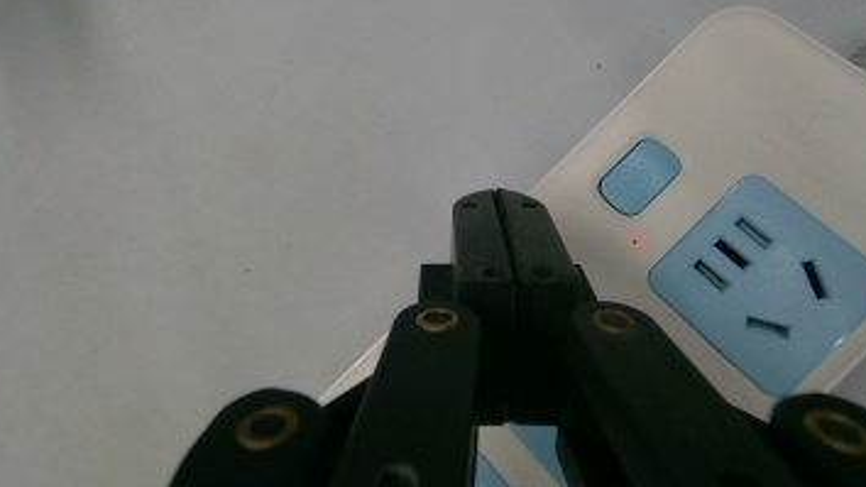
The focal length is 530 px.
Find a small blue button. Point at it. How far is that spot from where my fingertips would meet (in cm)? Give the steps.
Where the fingertips would meet: at (481, 224), depth ~ 11.2 cm
Small blue button: at (639, 177), depth ~ 12.0 cm
Forward = object depth - fingertip depth = 12.0 - 11.2 = 0.8 cm
Right of the fingertips ~ 3.6 cm
Down from the fingertips ~ -1.0 cm
Straight-line distance = sqrt(forward**2 + right**2 + down**2) = sqrt(0.8**2 + 3.6**2 + (-1.0)**2) = 3.8 cm
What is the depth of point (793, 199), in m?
0.111
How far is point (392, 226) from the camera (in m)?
0.161
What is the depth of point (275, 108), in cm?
18.3
